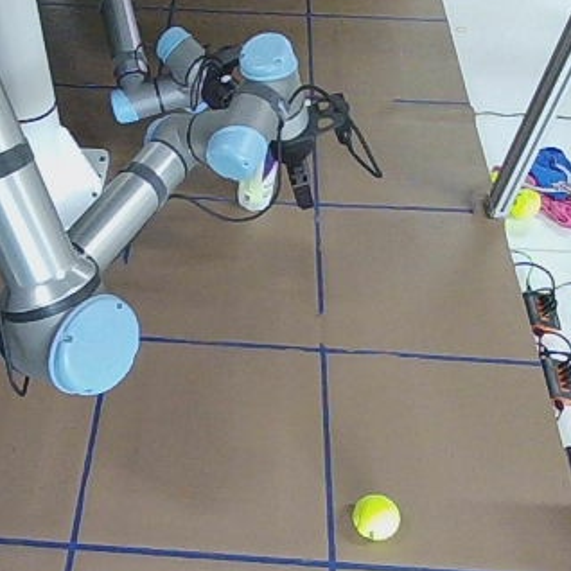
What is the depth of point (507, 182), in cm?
136.5
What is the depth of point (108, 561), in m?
1.008
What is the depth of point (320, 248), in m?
1.383
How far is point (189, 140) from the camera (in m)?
0.963
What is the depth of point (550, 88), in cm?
119.4
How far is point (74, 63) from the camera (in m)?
1.772
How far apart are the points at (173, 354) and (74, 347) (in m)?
0.528
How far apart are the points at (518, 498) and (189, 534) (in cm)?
53.3
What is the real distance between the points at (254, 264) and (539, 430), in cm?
60.7
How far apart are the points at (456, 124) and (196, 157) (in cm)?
95.3
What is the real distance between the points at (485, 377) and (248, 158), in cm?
62.7
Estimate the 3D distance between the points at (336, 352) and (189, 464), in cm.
35.5
